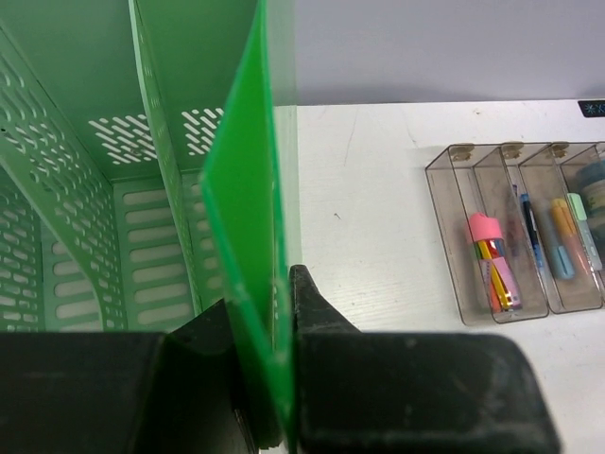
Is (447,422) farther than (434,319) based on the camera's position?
No

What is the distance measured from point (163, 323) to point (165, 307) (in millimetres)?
16

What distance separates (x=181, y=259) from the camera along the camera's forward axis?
42.7 cm

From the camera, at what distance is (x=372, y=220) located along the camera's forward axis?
0.495 m

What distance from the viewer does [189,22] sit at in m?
0.239

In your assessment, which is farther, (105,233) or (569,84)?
(569,84)

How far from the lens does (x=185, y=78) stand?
287 millimetres

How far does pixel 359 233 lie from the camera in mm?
486

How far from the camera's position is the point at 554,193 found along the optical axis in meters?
0.559

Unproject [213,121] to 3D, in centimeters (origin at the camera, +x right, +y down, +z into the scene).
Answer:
(-7.8, -10.3, 35.0)

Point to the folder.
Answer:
(241,189)

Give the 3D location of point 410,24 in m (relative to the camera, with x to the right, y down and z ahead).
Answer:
(0.134, -0.240, 0.428)

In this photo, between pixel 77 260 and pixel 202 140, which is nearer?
pixel 77 260

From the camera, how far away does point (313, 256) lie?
0.465 m

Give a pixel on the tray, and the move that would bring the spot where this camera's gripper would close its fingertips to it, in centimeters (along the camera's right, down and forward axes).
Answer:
(452,203), offset (22.8, -5.5, 37.5)

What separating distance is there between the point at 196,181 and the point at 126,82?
0.559ft

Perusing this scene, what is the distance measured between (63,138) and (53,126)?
0.022 metres

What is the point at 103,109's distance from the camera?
0.307m

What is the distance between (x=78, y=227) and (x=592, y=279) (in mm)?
640
